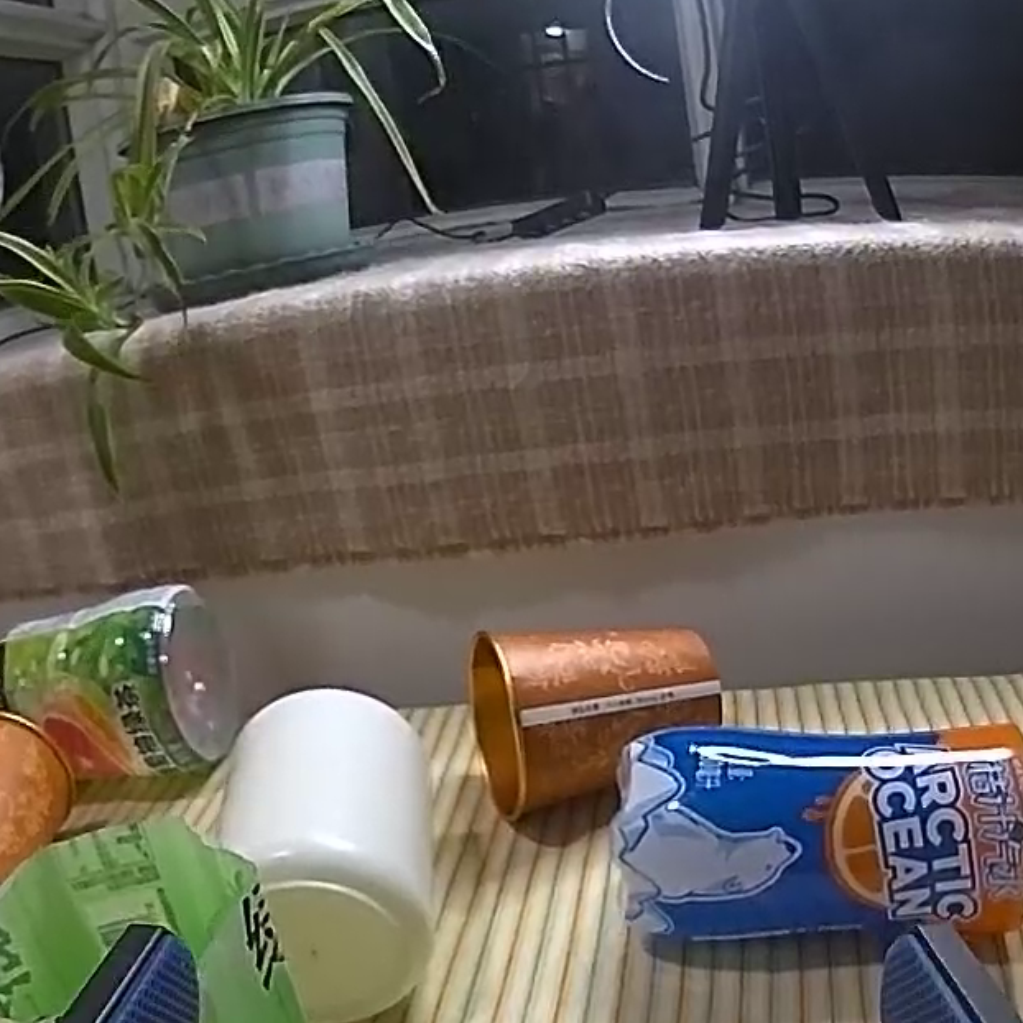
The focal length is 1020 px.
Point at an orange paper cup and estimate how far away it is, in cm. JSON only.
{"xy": [555, 701], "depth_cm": 35.6}
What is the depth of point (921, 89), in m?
1.009
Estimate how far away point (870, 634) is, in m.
0.481
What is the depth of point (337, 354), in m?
0.449
